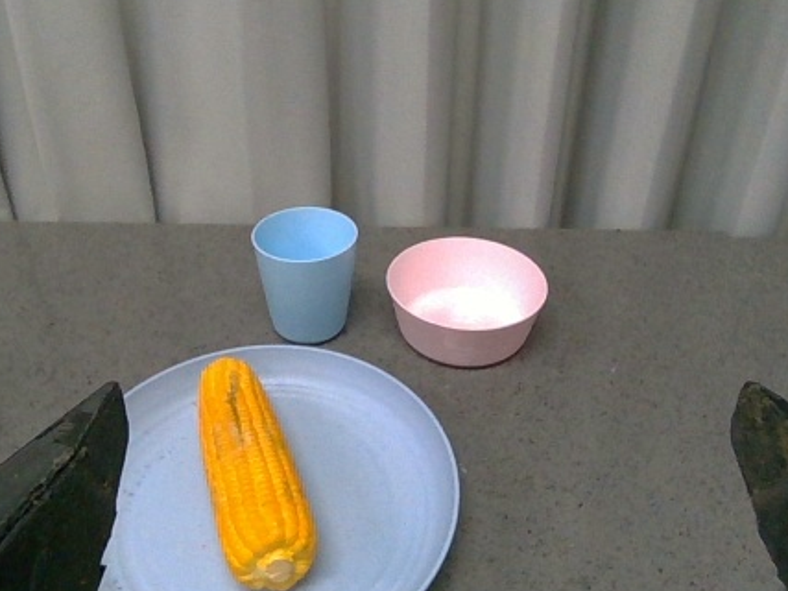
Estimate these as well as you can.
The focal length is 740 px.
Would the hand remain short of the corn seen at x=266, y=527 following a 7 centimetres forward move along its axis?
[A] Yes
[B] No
A
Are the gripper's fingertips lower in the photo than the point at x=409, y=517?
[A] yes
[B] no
B
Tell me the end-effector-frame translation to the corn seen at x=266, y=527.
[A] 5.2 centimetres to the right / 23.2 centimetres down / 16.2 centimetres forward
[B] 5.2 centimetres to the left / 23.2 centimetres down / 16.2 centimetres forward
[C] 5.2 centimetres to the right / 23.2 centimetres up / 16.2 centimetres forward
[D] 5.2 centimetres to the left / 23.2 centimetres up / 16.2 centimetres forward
B
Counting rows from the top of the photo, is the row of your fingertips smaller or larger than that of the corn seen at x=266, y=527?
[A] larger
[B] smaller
B
